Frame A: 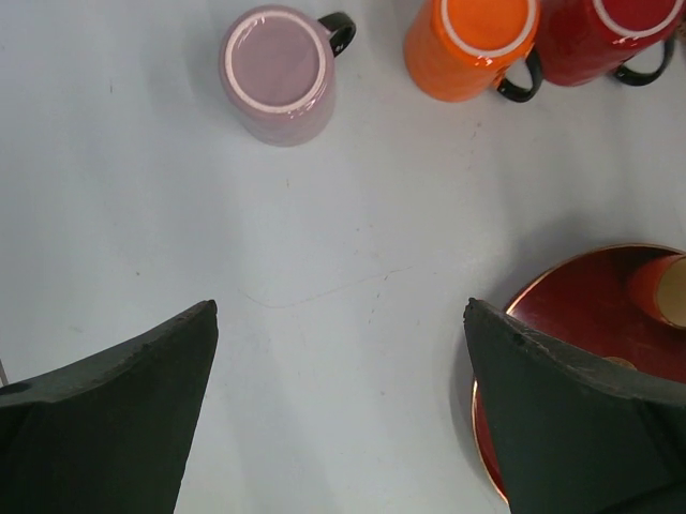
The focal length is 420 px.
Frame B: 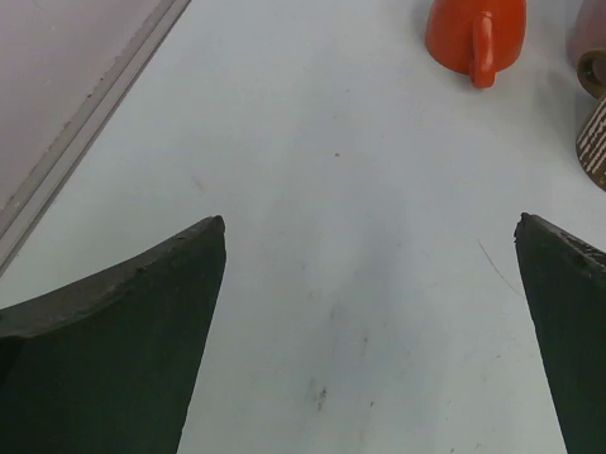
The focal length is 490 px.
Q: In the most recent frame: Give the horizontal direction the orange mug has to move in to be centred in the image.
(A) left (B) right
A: (A) left
